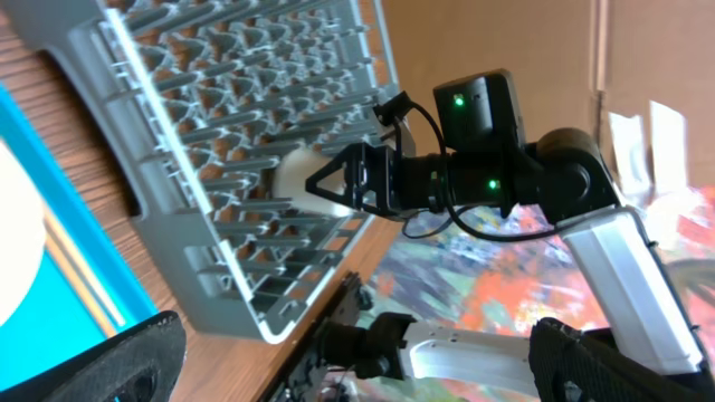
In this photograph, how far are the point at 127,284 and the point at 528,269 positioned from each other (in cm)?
95.1

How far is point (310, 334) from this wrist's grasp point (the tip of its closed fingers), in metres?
0.501

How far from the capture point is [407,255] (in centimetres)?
114.1

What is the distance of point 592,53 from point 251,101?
662 millimetres

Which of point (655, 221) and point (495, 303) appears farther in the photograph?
point (495, 303)

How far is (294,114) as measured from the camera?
53.6 cm

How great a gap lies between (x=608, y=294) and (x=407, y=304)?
3.094 feet

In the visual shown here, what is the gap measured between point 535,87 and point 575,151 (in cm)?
56.3

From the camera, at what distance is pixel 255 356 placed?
0.478m

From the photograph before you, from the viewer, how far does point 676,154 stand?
72.1 cm

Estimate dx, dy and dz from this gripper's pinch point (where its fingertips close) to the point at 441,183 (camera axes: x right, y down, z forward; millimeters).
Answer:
(82, -52, 259)

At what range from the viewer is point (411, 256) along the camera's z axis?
1135mm

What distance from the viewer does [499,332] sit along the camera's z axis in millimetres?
1127

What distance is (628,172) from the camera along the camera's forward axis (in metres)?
0.770

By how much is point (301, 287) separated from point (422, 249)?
2.332 feet

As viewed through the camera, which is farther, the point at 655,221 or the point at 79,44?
the point at 655,221

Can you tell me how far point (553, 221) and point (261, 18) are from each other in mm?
429

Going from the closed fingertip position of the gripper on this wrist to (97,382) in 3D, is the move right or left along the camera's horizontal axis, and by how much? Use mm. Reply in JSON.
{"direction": "left", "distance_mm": 46}

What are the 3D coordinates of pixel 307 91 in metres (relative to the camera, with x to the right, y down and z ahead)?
(-0.078, -0.173, 0.562)

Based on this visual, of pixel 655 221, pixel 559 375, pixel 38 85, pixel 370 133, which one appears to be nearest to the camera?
pixel 559 375

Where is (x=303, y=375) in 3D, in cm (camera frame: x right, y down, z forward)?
(-7.9, 25.1, 52.4)

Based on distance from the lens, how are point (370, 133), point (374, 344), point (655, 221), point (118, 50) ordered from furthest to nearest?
1. point (655, 221)
2. point (370, 133)
3. point (374, 344)
4. point (118, 50)

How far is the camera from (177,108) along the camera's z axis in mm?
374

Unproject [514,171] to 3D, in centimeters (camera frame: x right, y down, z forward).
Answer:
(13.9, -2.8, 32.2)

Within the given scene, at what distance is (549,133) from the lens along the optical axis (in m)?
0.333

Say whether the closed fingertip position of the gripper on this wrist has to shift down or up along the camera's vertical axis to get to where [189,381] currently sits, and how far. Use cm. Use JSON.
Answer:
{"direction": "down", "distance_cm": 16.1}

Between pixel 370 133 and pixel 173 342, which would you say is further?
pixel 370 133
